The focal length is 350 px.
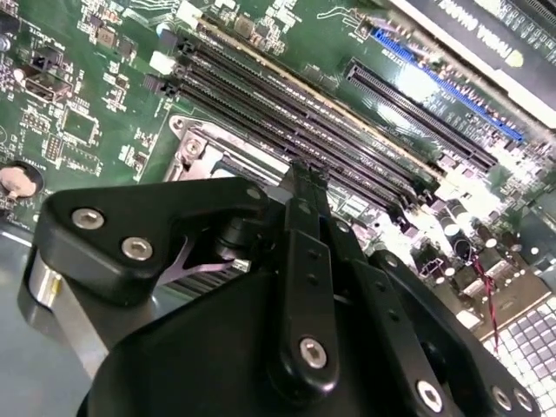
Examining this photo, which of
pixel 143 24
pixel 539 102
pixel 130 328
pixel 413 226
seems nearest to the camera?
pixel 130 328

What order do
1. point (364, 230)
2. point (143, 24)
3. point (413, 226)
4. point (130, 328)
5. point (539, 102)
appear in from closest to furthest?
point (130, 328)
point (539, 102)
point (143, 24)
point (413, 226)
point (364, 230)

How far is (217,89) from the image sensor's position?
0.536 ft

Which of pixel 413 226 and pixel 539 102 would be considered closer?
pixel 539 102

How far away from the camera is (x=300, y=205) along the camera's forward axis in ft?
0.388

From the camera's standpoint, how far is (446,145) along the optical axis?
6.58 inches

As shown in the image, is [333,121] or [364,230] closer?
[333,121]

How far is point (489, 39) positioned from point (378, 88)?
2.59 inches

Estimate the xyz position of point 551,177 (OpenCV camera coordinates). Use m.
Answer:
(0.148, -0.016, 0.184)

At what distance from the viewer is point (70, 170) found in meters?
0.195

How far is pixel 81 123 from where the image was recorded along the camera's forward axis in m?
0.180

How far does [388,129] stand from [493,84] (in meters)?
0.078

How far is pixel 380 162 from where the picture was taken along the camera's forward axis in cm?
18.0

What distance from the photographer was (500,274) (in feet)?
0.661

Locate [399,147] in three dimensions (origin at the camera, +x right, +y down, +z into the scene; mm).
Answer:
(60, -29, 168)

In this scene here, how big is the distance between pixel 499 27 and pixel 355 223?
0.418 feet

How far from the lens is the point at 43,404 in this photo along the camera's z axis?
0.271m

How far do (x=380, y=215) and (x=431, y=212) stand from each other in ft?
0.098

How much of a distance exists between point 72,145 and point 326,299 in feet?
0.568

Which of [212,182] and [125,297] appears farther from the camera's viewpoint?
[212,182]

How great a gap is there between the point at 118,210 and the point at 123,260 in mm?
16

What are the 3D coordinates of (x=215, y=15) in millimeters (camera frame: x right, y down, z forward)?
(-27, -84, 150)

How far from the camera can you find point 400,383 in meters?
0.064
